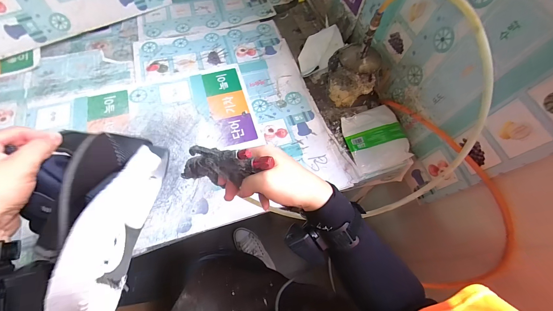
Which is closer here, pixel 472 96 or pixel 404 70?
pixel 472 96

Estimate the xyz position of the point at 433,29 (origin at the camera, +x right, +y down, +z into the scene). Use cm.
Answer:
(27.3, -21.9, 42.5)

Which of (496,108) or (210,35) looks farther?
(210,35)

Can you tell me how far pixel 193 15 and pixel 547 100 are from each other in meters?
0.800

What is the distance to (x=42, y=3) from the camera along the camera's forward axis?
0.589 metres

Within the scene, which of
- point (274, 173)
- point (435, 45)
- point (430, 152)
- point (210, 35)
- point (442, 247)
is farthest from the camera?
point (210, 35)

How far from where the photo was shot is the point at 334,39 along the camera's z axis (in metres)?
0.619

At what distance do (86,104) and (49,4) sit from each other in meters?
0.277

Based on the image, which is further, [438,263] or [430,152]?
[438,263]

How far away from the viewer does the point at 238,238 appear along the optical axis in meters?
1.132

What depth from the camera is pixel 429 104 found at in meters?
0.476

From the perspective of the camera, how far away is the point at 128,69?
0.613 metres

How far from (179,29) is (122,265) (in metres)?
0.632

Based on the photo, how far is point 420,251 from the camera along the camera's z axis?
0.655m

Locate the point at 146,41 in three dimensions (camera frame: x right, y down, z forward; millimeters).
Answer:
(-350, -307, 661)

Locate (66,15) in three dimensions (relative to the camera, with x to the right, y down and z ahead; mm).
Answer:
(-532, -353, 620)

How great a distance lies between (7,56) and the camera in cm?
59.6

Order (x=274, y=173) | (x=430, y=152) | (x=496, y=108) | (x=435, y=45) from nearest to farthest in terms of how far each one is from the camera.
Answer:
(x=274, y=173)
(x=496, y=108)
(x=435, y=45)
(x=430, y=152)

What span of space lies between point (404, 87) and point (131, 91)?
619mm

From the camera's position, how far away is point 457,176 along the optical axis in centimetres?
45.2

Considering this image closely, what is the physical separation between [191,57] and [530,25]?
64.0 centimetres

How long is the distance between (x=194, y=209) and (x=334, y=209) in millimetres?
275

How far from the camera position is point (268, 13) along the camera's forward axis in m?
0.721
